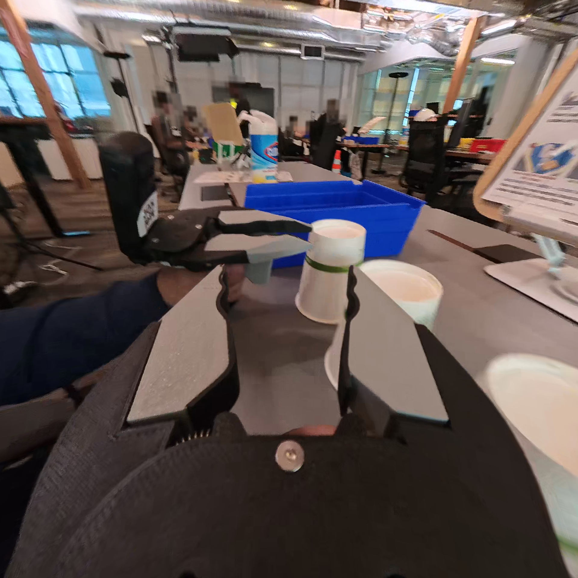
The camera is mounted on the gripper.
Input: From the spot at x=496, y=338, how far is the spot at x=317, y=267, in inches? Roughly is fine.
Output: I get 9 in.
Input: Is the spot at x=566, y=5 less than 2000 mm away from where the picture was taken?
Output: No
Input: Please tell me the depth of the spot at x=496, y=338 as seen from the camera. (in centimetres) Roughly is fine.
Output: Estimated at 29 cm.
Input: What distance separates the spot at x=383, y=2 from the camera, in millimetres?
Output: Its depth is about 3719 mm.
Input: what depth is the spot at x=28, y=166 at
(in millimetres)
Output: The depth is 2082 mm.
